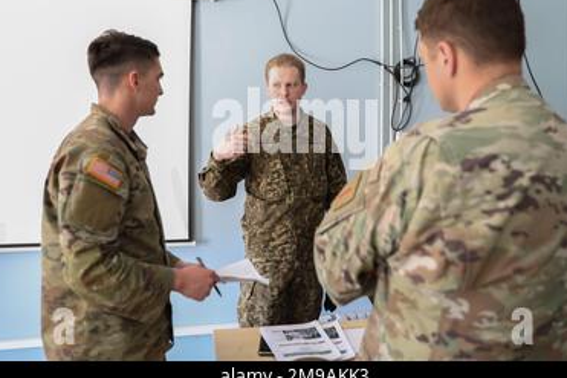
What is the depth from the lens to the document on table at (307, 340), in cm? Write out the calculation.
Edges: (262, 340), (347, 337)
Actual size across the line of sight ≈ 24.3 cm
Apparent size = √((347 − 262)² + (340 − 337)²) = 85 px
Focal length ≈ 460 px
Distance = focal length × actual size ÷ apparent size = 460 × 24.3 ÷ 85 = 131.5 cm
